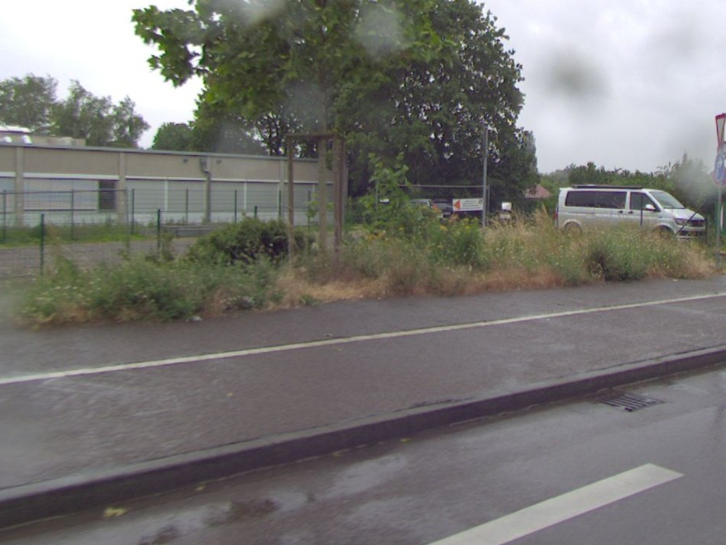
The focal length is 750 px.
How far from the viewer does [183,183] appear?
42.2 m

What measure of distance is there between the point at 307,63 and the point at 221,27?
145 centimetres

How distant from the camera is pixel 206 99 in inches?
464

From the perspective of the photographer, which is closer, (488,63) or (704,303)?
(704,303)

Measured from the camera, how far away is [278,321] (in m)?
7.91

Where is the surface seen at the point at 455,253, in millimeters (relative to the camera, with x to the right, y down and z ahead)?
(1461, -292, 11675)

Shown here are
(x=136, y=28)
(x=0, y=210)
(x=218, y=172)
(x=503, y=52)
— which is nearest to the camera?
(x=136, y=28)

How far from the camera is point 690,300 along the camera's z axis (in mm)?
10081

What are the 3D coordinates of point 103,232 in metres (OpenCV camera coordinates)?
(-10.89, -1.68, 33.07)

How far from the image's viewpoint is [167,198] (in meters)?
41.8

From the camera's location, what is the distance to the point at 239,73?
1056 centimetres

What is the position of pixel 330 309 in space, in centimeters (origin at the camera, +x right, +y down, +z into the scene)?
(-34, 39, 858)

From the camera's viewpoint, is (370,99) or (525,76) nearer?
(370,99)

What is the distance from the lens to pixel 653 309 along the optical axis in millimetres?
9288

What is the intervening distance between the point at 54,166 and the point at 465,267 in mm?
32105

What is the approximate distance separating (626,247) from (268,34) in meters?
6.66

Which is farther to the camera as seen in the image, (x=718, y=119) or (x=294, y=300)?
(x=718, y=119)

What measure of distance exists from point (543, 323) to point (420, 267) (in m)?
2.42

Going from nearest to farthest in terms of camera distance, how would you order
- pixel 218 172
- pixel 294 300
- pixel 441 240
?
pixel 294 300 → pixel 441 240 → pixel 218 172

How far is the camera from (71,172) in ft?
126

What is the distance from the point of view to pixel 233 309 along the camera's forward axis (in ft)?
27.7

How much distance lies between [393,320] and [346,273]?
8.55 feet

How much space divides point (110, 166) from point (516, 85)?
25239mm
